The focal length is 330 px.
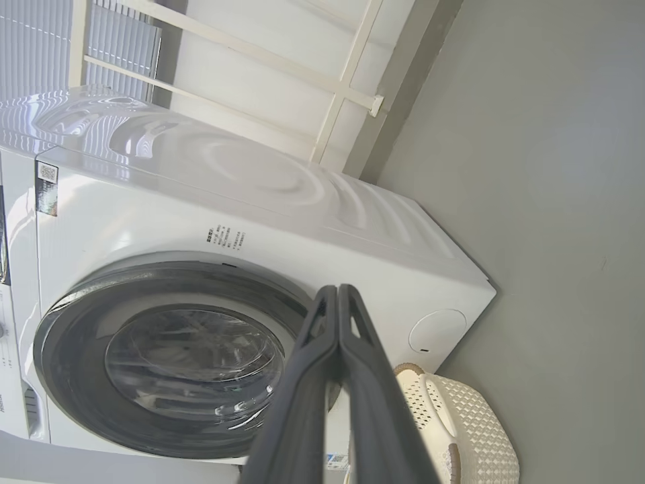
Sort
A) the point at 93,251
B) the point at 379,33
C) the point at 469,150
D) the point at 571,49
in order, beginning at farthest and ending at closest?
the point at 379,33
the point at 469,150
the point at 571,49
the point at 93,251

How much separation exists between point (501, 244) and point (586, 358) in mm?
233

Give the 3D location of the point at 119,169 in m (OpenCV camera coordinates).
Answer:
(-0.242, -0.087, 0.394)

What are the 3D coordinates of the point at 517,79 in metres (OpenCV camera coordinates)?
(0.396, -0.329, 0.652)

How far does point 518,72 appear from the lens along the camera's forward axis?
0.657 metres

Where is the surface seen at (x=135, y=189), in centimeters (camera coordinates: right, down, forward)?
(-21.5, -6.0, 38.1)

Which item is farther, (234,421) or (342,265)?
(234,421)

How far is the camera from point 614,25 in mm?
468

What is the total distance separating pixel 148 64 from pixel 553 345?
1.186 metres

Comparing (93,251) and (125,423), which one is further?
(125,423)

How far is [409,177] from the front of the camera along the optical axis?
3.286 feet

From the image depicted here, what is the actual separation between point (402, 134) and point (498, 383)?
865 millimetres

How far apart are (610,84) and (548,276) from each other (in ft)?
0.961

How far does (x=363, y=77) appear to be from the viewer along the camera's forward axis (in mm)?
1151

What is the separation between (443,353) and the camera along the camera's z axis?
1.980 ft

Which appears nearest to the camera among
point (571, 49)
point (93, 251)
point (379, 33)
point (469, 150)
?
point (93, 251)

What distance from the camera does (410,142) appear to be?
42.13 inches

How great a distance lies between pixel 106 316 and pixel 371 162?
0.916m

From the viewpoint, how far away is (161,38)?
0.976 meters

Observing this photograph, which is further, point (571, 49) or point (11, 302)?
point (571, 49)

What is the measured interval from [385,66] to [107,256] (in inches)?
41.99

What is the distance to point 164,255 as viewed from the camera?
0.417 metres

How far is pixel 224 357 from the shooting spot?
580mm
